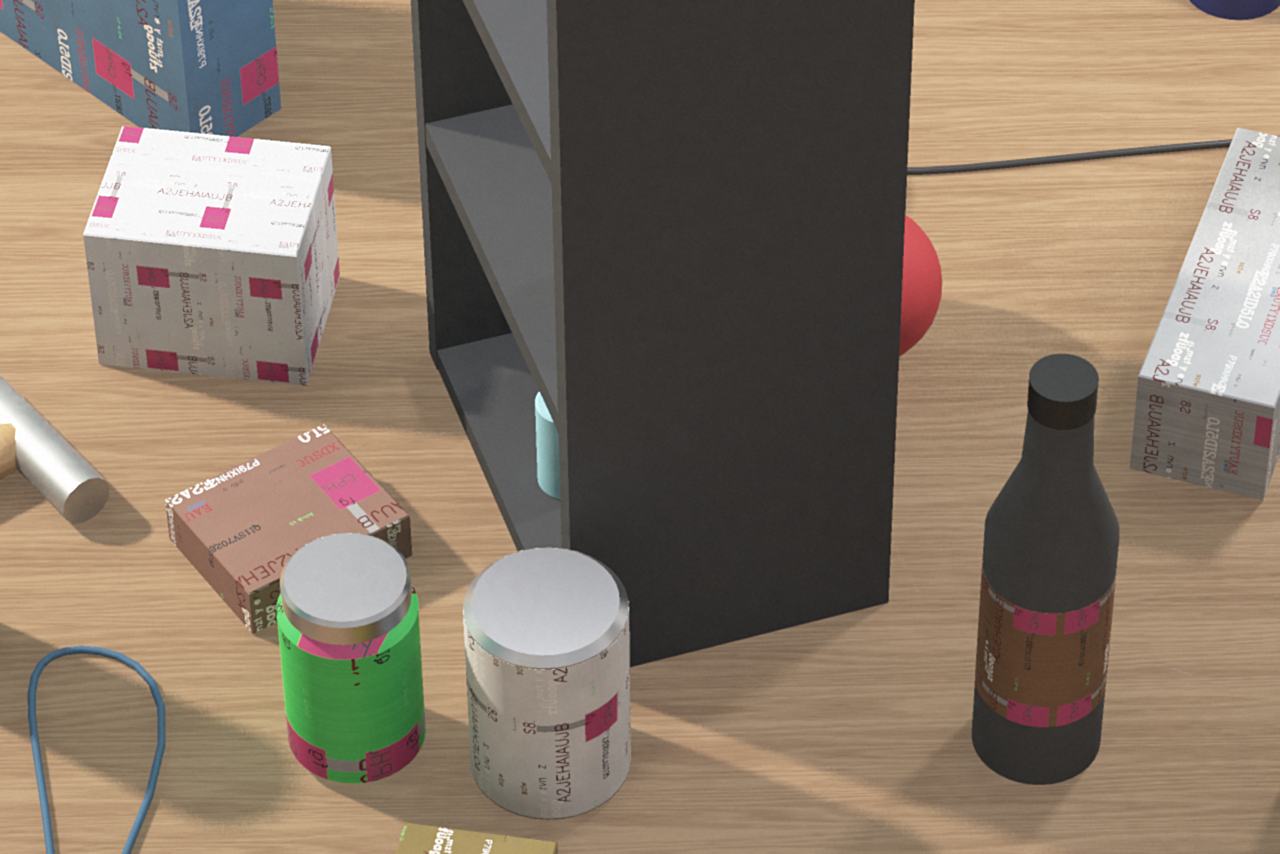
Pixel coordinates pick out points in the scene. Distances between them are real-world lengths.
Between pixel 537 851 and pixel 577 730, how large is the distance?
5.7 cm

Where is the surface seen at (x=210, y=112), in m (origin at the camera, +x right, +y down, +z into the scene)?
(-0.225, -0.165, 2.445)

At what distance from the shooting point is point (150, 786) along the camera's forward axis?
7.031ft

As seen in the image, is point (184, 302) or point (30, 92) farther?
point (30, 92)

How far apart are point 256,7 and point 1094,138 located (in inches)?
17.59

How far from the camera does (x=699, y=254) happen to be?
2.03 m

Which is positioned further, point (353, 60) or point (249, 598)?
point (353, 60)

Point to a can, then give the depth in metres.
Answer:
(548,682), 2.062 metres

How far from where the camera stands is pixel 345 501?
223.9cm

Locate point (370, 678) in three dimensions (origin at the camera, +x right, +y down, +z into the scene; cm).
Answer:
(-12.1, 11.3, 209.3)

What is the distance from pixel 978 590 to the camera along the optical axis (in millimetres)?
2233

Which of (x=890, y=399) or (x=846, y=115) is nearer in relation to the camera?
(x=846, y=115)

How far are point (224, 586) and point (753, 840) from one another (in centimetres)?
29.1

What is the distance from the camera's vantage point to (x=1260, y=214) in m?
2.33

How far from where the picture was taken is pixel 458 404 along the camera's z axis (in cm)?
231.3

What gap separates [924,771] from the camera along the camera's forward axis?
2.15 meters

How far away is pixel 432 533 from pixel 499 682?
0.674 ft

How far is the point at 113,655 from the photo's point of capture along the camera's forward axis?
2.20 metres
